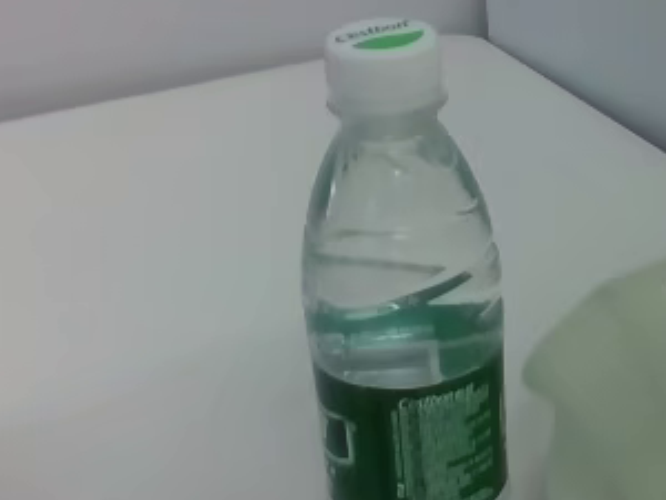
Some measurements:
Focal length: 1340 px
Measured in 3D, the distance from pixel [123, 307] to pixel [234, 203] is 106 millimetres.
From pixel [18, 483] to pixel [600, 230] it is 293 millimetres.
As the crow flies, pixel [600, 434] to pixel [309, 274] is 122 millimetres.
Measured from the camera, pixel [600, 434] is 449 millimetres away.
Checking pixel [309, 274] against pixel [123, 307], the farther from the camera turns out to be pixel [123, 307].
